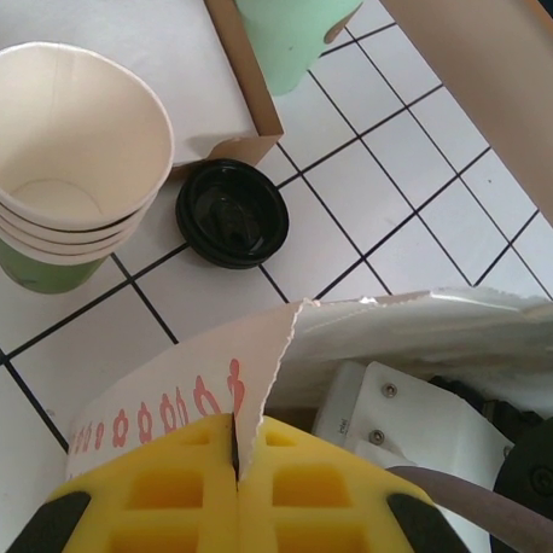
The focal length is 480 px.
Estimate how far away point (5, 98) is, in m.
0.213
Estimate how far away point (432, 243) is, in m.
0.499
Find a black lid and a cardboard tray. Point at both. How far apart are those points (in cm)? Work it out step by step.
Black lid: at (230, 208), depth ~ 38.8 cm
Cardboard tray: at (249, 149), depth ~ 38.8 cm
Gap across the image ~ 5.1 cm
Depth gap = 38.8 - 38.8 = 0.0 cm
Distance = sqrt(gap across the image**2 + depth gap**2) = sqrt(5.1**2 + 0.0**2) = 5.1 cm
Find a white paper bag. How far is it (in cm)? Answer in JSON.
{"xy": [528, 353], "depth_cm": 15.1}
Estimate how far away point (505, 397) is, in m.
0.174
